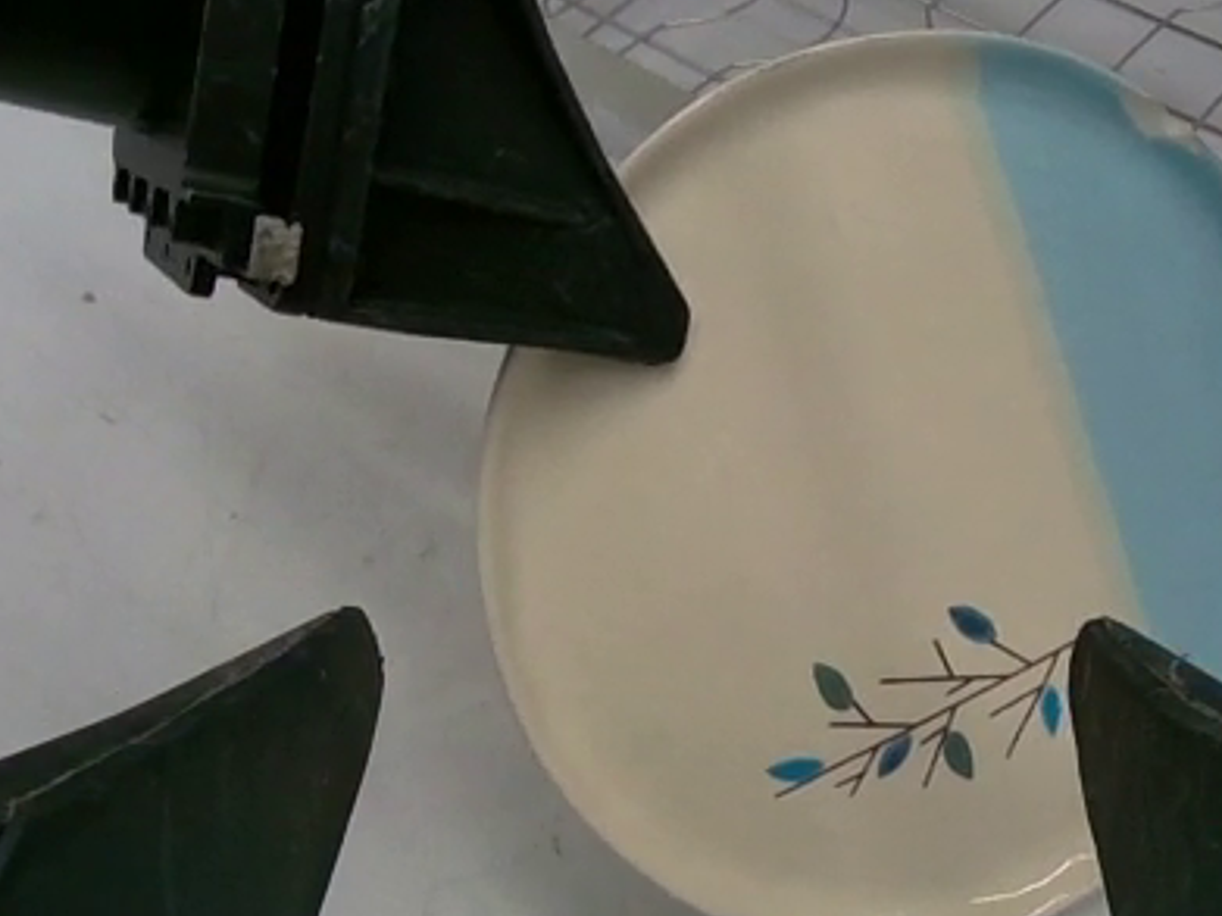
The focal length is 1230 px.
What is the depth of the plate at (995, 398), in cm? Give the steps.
Real span ≈ 20.4 cm
Edge pixels: (663, 887), (1146, 102)
Span in the image = √((1146 − 663)² + (887 − 102)²) = 922 px
Distance = focal length × real span / span in the image = 1230 × 20.4 / 922 = 27.2 cm
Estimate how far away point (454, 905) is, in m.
0.338
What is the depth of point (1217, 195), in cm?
27.9
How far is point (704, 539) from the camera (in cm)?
26.2
